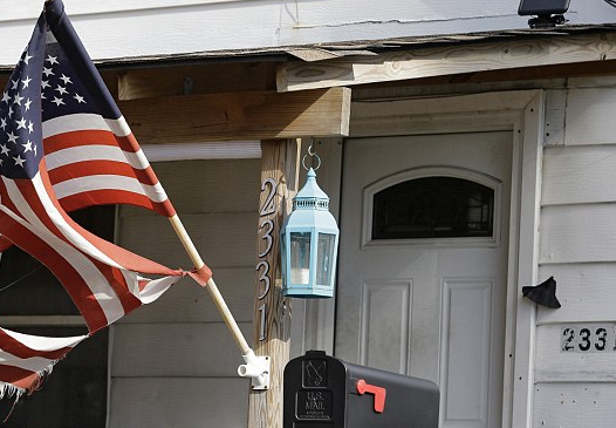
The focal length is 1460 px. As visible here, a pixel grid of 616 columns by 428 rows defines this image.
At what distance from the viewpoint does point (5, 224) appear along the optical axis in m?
5.81

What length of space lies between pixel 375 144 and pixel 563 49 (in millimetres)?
1266

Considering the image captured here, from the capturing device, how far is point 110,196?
19.2 ft

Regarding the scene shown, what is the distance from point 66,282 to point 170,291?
2.05 meters

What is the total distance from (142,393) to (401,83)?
2.23 metres

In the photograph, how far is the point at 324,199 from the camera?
6.14 metres

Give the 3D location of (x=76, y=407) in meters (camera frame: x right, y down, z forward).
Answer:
(-1.27, 1.06, 8.01)

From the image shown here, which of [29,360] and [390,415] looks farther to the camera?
[29,360]

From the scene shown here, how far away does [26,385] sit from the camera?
19.6ft

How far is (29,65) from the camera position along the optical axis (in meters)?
5.67

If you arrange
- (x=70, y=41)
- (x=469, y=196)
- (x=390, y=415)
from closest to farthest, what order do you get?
(x=390, y=415)
(x=70, y=41)
(x=469, y=196)

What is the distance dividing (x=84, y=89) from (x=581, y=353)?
2.45m

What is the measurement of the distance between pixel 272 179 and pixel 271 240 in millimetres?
268

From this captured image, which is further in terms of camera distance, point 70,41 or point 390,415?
point 70,41

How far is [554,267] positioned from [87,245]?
2144mm

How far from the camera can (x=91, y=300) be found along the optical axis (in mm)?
5833

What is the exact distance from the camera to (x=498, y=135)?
691 centimetres

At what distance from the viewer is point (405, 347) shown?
6.98 m

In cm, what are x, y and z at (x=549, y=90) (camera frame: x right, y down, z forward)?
(111, -56, 672)

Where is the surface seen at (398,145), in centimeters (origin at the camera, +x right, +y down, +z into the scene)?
(44, -33, 711)

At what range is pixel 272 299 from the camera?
623 centimetres

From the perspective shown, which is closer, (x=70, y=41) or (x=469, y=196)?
(x=70, y=41)

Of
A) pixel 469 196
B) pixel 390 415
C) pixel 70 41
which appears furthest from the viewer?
pixel 469 196
